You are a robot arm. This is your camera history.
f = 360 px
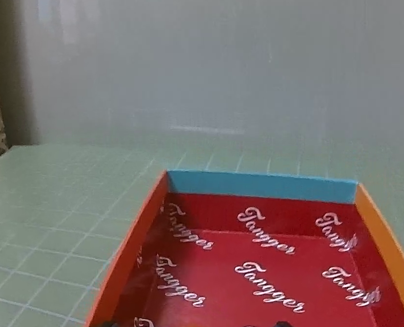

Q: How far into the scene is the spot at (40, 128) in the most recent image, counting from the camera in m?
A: 0.618
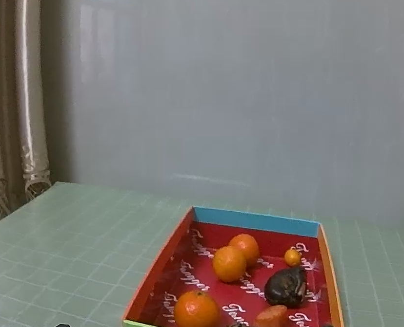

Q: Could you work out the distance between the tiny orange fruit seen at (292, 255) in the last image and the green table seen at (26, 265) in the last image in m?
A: 0.329
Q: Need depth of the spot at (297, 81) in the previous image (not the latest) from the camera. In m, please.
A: 0.483
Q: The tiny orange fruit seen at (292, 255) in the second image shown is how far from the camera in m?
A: 0.426
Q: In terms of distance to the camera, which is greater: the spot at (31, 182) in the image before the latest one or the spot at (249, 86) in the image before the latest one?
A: spot at (249, 86) in the image before the latest one
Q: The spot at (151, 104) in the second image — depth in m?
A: 0.683
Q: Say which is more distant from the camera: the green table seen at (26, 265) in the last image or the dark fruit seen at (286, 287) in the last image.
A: green table
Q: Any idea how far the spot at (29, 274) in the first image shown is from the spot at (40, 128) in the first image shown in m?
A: 0.421
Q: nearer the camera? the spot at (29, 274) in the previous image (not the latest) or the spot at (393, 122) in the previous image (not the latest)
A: spot at (29, 274) in the previous image (not the latest)
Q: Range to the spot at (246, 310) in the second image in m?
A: 0.340
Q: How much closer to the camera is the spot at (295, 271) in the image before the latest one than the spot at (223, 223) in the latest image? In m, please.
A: 0.190
